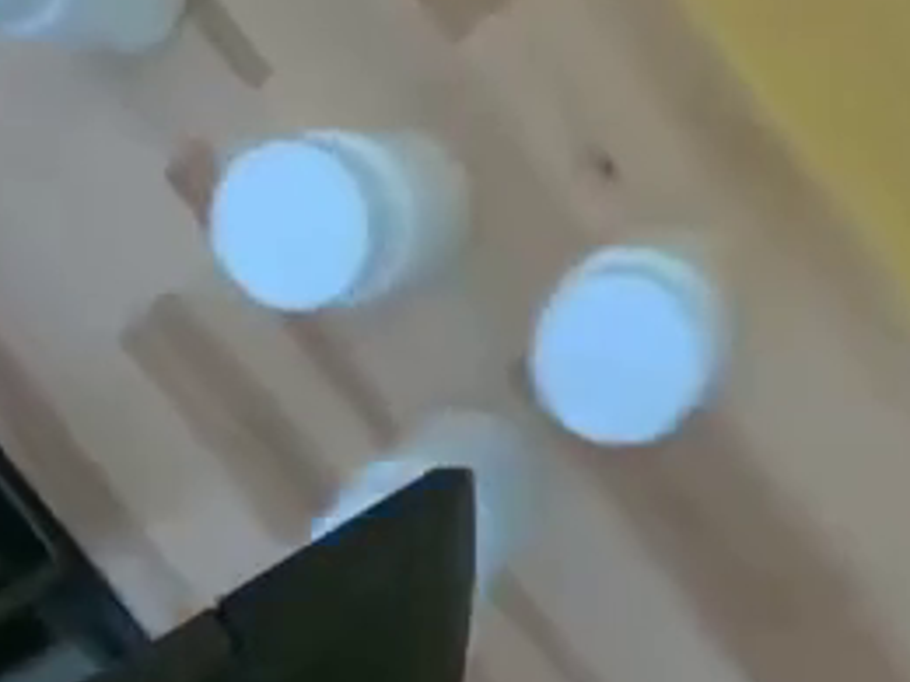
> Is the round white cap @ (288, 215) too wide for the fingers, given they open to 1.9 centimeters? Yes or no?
yes
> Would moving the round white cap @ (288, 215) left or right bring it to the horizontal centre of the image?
right
